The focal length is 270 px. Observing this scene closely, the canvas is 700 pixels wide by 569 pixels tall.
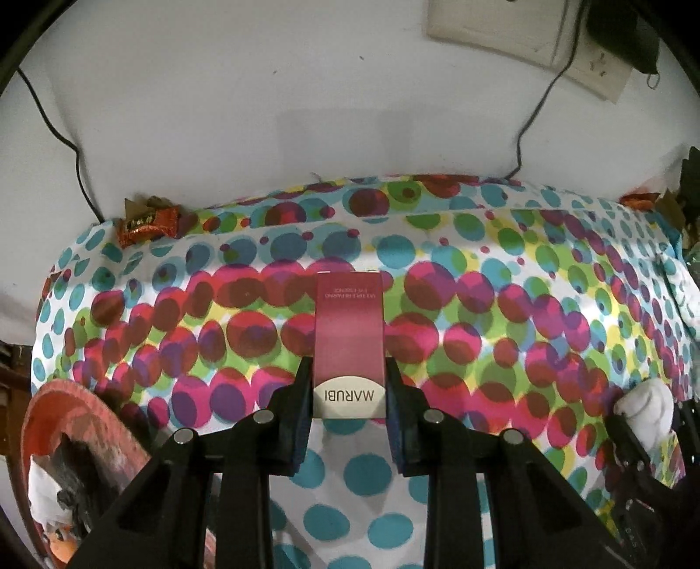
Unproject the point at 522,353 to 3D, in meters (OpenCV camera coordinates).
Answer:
(0.107, 0.035, 0.139)

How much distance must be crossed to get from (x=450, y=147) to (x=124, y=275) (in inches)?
11.14

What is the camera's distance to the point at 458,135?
0.519ft

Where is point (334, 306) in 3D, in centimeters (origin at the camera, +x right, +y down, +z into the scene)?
(-0.6, 0.4, 10.6)

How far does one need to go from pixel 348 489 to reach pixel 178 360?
0.129 metres

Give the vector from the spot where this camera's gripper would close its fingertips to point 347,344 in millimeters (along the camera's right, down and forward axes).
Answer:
(0, -17, -30)

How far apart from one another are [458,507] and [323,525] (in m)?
0.109

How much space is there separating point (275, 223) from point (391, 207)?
83mm

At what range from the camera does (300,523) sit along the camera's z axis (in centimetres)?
10.7

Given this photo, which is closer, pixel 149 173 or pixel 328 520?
pixel 328 520

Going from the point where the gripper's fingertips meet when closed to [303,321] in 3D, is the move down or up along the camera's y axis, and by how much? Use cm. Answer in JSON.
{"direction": "up", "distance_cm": 2.1}

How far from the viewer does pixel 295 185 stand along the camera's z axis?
0.198 m

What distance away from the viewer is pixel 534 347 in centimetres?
14.0

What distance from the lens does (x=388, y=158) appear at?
0.180 m

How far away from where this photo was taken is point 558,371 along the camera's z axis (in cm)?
13.2

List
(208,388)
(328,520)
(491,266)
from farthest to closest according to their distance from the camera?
(491,266), (208,388), (328,520)

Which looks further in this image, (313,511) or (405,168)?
(405,168)

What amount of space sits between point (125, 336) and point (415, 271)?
0.218 m

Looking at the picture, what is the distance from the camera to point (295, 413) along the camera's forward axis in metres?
0.076

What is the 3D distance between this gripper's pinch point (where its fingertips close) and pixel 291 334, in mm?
39

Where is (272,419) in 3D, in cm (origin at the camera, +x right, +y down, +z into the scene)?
(-2.3, 3.6, 7.2)

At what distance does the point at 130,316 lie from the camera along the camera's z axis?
158 millimetres

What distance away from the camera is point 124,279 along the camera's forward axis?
0.552 ft

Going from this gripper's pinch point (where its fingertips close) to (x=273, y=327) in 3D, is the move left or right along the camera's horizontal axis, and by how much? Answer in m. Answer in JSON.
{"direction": "left", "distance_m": 0.043}

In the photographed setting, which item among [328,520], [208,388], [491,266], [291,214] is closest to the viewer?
[328,520]

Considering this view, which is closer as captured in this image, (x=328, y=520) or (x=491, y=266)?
(x=328, y=520)

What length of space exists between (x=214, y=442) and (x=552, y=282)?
0.218 meters
